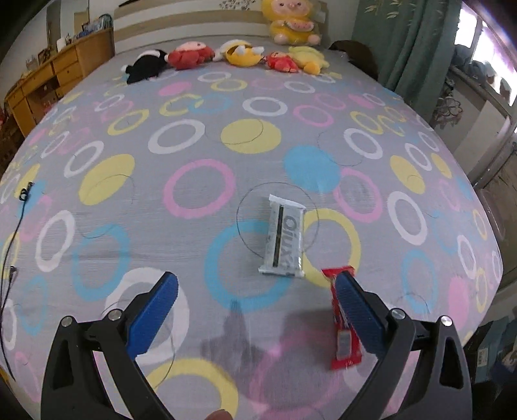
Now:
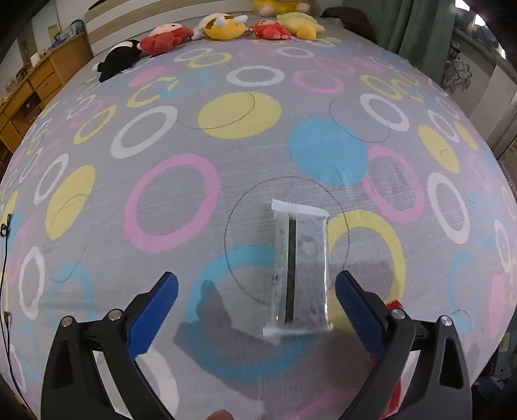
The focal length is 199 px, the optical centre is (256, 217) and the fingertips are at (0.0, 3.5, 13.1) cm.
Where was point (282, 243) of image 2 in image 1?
[274, 219]
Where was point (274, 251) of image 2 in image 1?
[269, 223]
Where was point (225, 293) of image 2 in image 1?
[234, 247]
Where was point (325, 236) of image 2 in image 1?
[302, 221]
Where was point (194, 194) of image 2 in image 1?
[217, 186]
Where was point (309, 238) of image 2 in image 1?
[291, 218]
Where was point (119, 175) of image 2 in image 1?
[158, 165]
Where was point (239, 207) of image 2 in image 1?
[247, 197]
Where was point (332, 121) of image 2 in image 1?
[317, 149]
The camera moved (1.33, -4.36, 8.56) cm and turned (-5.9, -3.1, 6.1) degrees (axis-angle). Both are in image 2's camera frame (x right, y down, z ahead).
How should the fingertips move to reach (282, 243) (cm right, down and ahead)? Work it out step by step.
Match in image 1: (274, 219)
Lens distortion: small
Without the rotation = (274, 219) rotated by (5.9, 3.1, -6.1) degrees = (284, 196)
Disparity in y = 196 - 243 = -47 px
Pixels from centre = 196 - 217 = -21 px
Depth = (focal length · move down - pixels from centre · move ahead) / disparity = (199 · (-4.36) - (-21) · 8.56) / (-47) = (-867.64 - (-179.76)) / (-47) = -687.88 / (-47) = 14.6 cm
Right of the camera = (x - centre x) · depth / focal length = (282 - 256) · 14.6 / 199 = 1.9 cm
Down from the camera = (y - centre y) · depth / focal length = (243 - 217) · 14.6 / 199 = 1.9 cm
From the fingertips = (right, down, depth) - fingertips = (1.9, 1.9, 14.6) - (0.0, 3.5, 13.1) = (1.9, -1.6, 1.5) cm
Between the fingers? no
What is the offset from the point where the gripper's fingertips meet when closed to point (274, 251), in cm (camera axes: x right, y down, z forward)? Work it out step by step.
Match in image 1: (269, 223)
Lens distortion: small
Without the rotation = (269, 223) rotated by (5.9, 3.1, -6.1) degrees = (279, 200)
Disparity in y = 200 - 251 = -51 px
Pixels from centre = 200 - 217 = -17 px
Depth = (focal length · move down - pixels from centre · move ahead) / disparity = (199 · (-4.36) - (-17) · 8.56) / (-51) = (-867.64 - (-145.52)) / (-51) = -722.12 / (-51) = 14.2 cm
Right of the camera = (x - centre x) · depth / focal length = (274 - 256) · 14.2 / 199 = 1.3 cm
Down from the camera = (y - centre y) · depth / focal length = (251 - 217) · 14.2 / 199 = 2.4 cm
From the fingertips = (right, down, depth) - fingertips = (1.3, 2.4, 14.2) - (0.0, 3.5, 13.1) = (1.3, -1.1, 1.1) cm
Between the fingers? maybe
